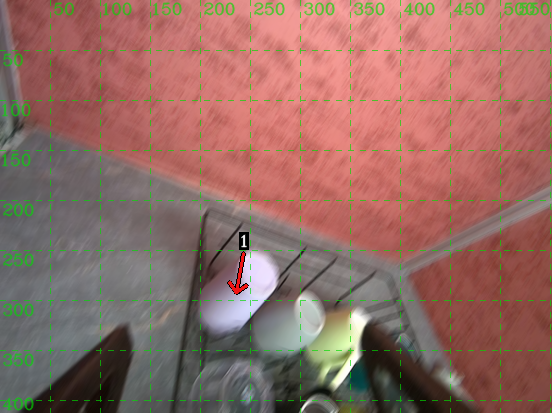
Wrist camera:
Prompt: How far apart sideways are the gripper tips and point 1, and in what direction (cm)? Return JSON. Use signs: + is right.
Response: {"right_cm": -1.2}

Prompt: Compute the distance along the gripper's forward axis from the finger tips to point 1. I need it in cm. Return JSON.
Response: {"result_cm": 16.0}

